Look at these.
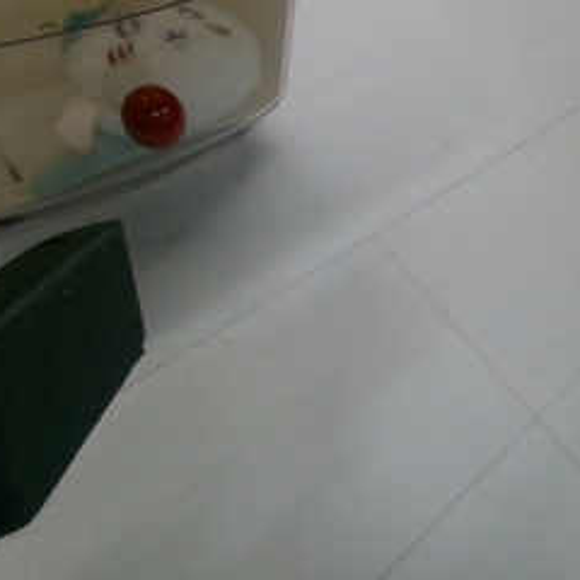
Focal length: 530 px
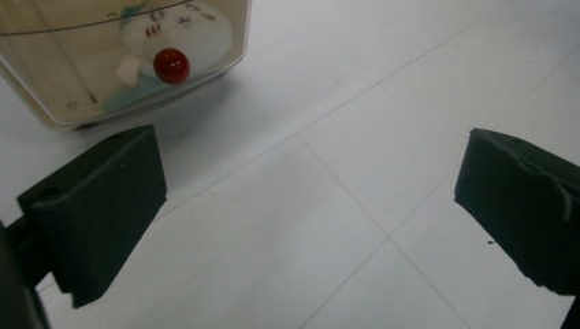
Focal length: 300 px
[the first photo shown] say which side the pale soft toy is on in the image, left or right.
left
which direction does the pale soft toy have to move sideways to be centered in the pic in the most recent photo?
right
